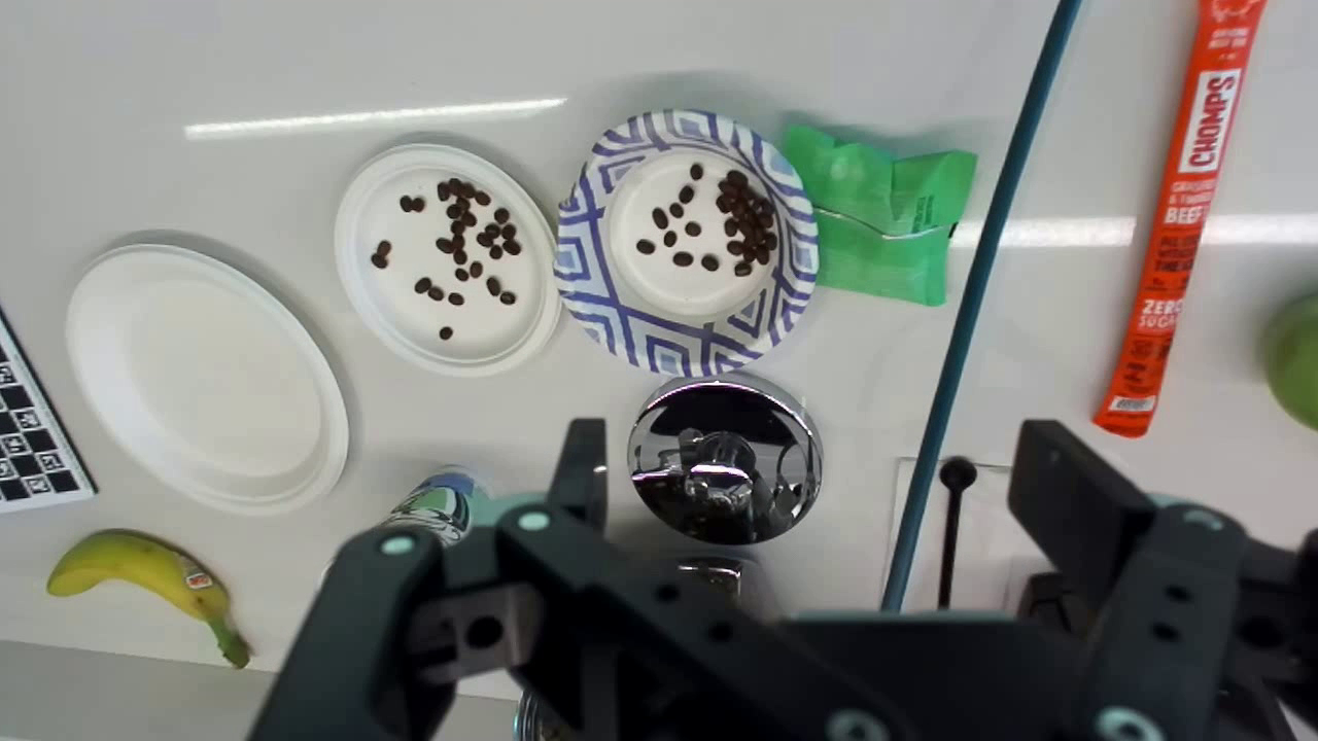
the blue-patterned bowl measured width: 5.5 inches.
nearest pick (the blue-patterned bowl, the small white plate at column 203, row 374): The blue-patterned bowl.
